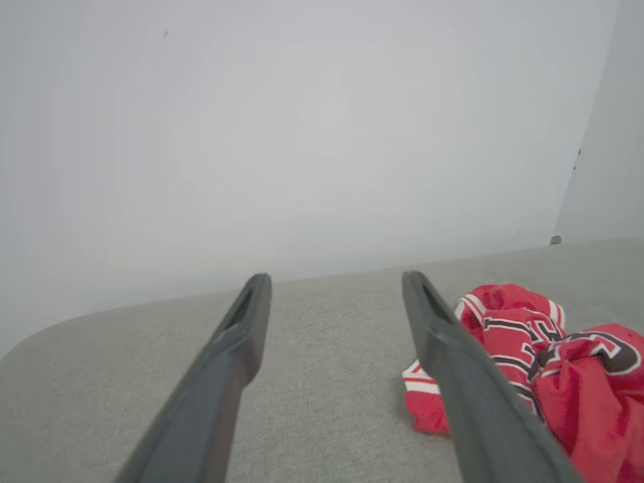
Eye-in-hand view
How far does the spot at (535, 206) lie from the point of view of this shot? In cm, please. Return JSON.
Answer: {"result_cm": 71.3}
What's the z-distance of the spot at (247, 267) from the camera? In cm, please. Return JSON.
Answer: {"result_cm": 62.5}
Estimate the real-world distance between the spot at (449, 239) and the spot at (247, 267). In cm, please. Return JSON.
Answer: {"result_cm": 42.0}
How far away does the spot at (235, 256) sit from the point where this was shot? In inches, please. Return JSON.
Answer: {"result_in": 24.2}
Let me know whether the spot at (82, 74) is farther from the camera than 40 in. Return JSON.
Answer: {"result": false}
